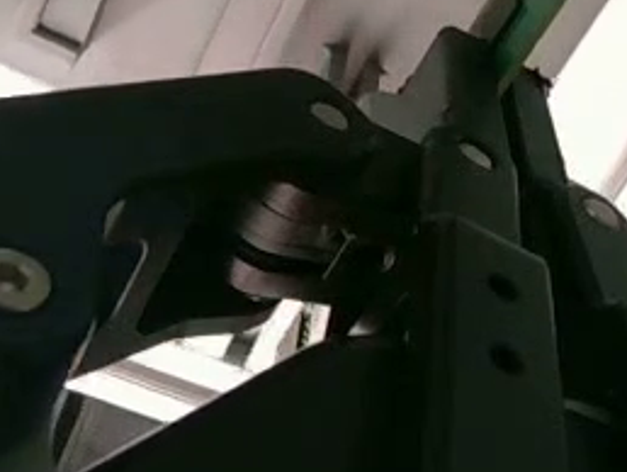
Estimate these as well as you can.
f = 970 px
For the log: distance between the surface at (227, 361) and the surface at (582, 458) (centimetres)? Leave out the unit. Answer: 26
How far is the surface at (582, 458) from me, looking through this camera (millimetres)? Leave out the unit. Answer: 89
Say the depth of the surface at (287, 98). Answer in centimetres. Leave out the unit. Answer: 12
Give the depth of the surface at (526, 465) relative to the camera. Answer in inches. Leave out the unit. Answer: 3
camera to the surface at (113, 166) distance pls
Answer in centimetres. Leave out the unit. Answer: 9
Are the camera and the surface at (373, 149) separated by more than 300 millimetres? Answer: No
